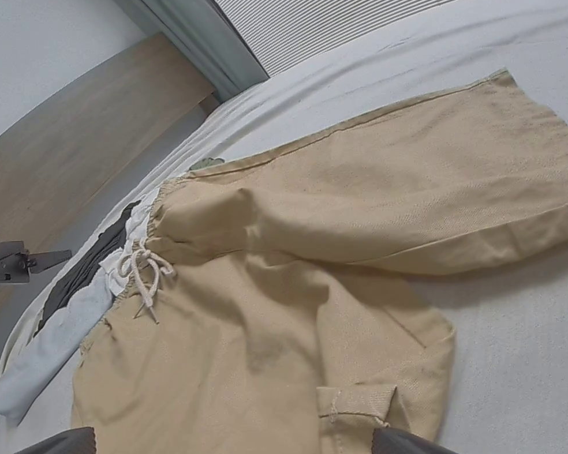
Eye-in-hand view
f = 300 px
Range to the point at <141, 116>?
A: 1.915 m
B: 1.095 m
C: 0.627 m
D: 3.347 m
B

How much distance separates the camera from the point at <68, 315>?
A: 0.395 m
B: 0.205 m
A

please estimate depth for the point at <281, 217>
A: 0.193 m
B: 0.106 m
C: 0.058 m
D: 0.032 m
A

